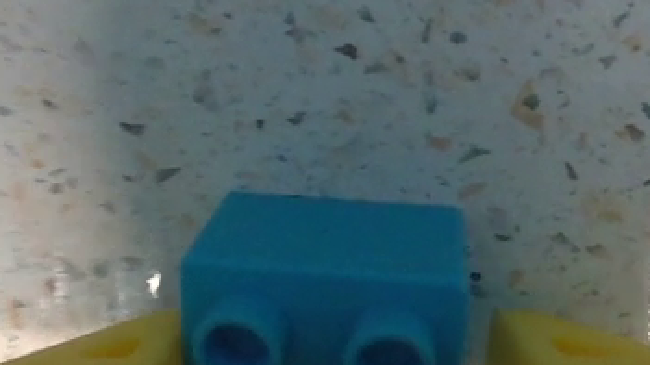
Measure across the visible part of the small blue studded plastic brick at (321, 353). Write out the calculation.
True size ≈ 3.0 cm
Edge pixels: (186, 353), (463, 353)
Size in pixels = 463 − 186 = 277 px
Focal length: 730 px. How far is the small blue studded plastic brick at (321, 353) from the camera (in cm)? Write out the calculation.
Distance from the camera = focal length × true size / size in pixels = 730 × 3.0 / 277 = 7.9 cm
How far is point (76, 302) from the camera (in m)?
0.105
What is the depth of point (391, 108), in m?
0.091
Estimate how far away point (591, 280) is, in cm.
9.3
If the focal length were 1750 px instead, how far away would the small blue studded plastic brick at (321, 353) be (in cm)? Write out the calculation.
Distance from the camera = focal length × true size / size in pixels = 1750 × 3.0 / 277 = 19.0 cm
